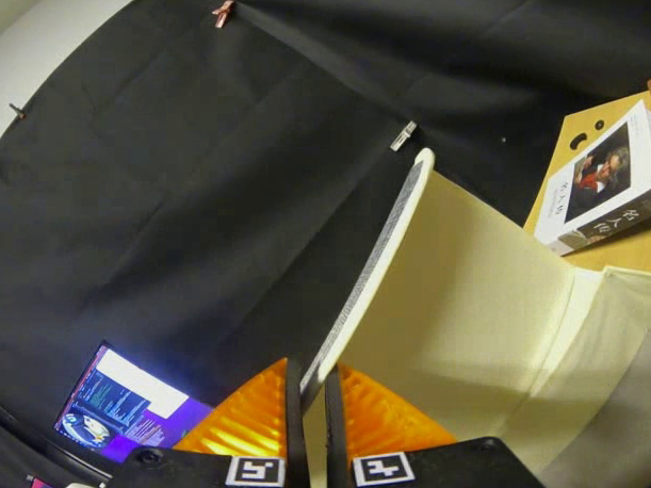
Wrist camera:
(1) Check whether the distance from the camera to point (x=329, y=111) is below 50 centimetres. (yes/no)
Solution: No.
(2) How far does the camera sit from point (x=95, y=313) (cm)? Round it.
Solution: About 80 centimetres.
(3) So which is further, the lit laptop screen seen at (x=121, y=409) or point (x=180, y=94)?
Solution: I'd go with point (x=180, y=94).
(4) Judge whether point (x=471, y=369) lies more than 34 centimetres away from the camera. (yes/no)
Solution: No.
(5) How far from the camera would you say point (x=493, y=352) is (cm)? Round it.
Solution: 20 centimetres.
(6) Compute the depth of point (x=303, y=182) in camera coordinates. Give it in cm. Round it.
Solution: That's 90 centimetres.
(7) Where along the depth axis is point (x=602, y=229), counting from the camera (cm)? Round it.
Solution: 33 centimetres or so.
